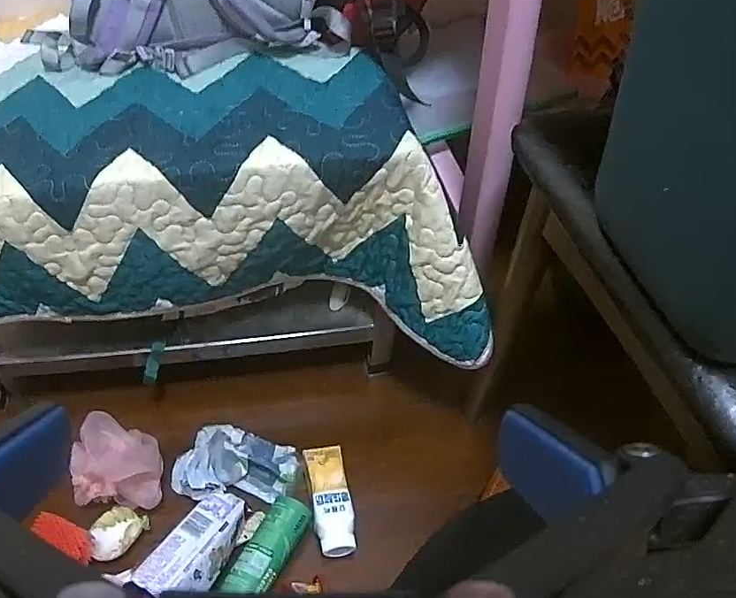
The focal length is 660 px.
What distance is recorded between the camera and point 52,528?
0.665 m

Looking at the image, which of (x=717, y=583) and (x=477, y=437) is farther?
(x=477, y=437)

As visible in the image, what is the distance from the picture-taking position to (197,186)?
62.2 centimetres

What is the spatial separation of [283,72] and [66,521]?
23.22 inches

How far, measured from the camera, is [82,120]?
674mm

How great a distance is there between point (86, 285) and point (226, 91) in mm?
272

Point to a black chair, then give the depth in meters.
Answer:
[632,295], 0.476 meters

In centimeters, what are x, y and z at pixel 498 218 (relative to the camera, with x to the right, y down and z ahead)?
(15.1, -9.2, 74.8)

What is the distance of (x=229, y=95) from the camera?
2.344 ft

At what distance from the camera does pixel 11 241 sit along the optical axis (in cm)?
60.6

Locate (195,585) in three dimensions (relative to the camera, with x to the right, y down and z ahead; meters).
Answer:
(-0.175, 0.308, 0.639)

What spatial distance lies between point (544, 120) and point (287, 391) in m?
0.507

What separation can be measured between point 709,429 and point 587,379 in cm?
52.3

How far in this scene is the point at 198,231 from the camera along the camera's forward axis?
654 mm

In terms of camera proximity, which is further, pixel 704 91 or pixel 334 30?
pixel 334 30

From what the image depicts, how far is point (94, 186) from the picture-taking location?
23.47 inches

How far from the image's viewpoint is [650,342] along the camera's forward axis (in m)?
0.460

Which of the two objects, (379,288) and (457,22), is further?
(457,22)
